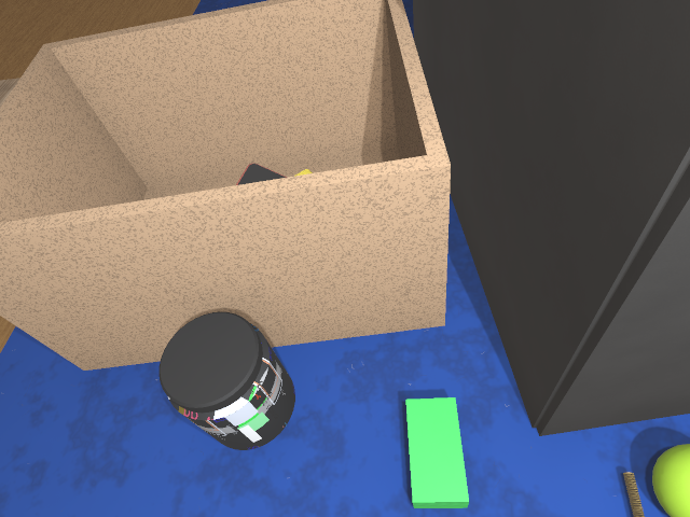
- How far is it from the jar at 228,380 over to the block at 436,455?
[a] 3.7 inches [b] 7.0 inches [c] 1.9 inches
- [b]
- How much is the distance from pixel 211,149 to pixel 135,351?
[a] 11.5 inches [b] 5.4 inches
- [a]
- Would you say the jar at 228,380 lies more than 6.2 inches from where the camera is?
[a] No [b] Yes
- [b]
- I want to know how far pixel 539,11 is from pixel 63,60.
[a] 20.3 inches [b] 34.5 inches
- [a]
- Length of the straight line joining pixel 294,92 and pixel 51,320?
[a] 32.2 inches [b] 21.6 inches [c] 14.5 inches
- [c]
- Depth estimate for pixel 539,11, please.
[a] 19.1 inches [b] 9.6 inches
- [b]
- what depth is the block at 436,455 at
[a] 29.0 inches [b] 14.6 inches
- [b]
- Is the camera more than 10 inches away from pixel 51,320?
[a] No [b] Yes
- [b]
